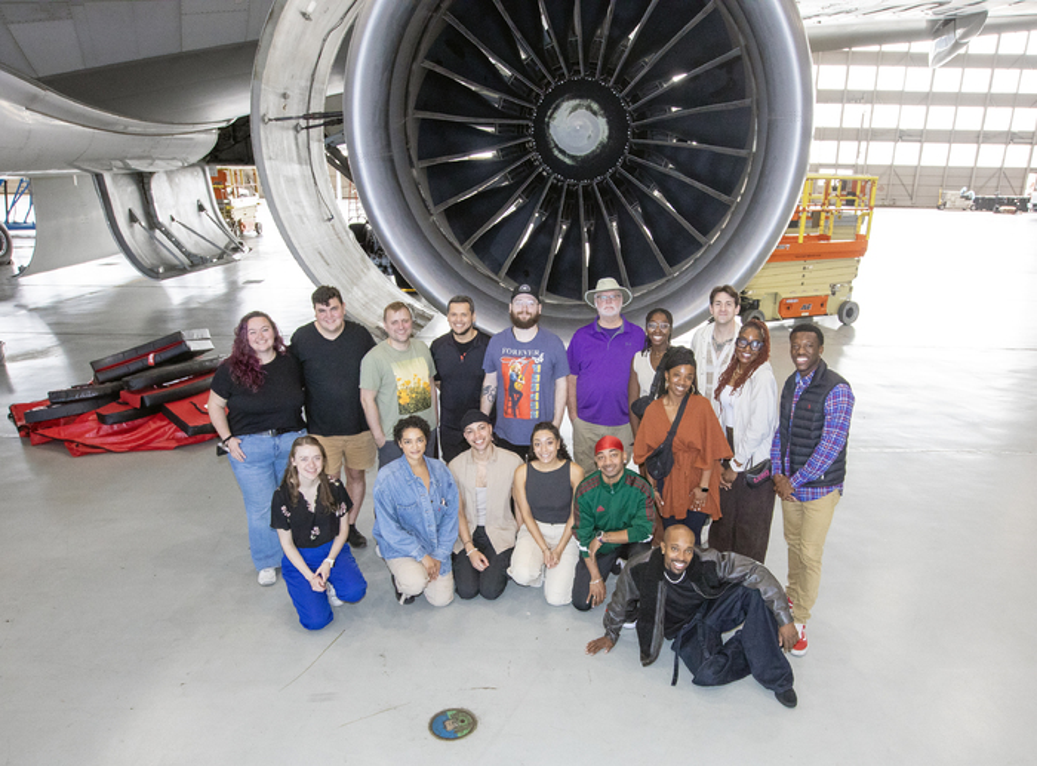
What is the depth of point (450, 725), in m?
2.203
